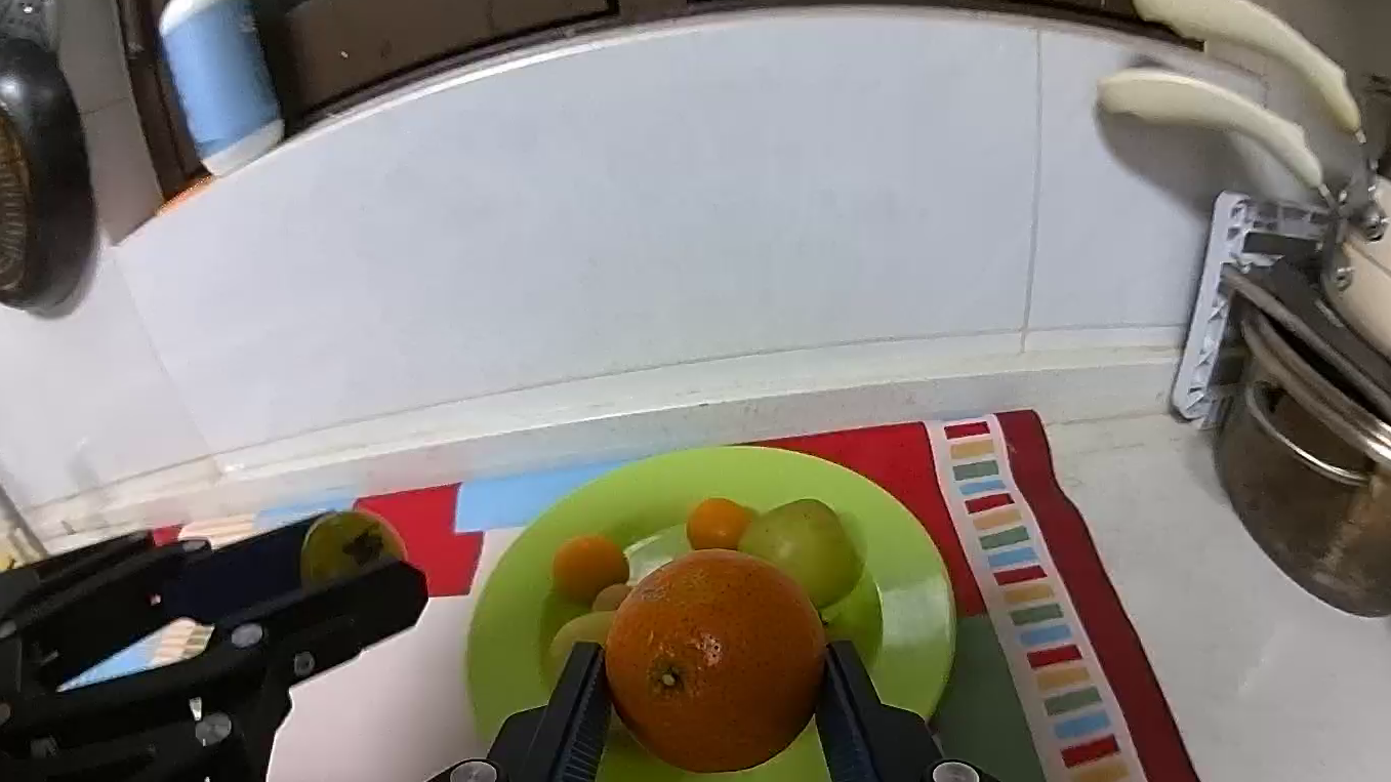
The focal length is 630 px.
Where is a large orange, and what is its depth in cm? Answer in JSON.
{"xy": [717, 640], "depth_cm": 10.0}
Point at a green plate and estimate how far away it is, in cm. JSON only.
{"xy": [899, 612], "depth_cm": 26.3}
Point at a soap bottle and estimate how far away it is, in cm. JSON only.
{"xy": [233, 108], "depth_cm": 23.9}
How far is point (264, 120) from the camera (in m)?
0.261
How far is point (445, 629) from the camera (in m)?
0.308
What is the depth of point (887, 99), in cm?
26.2
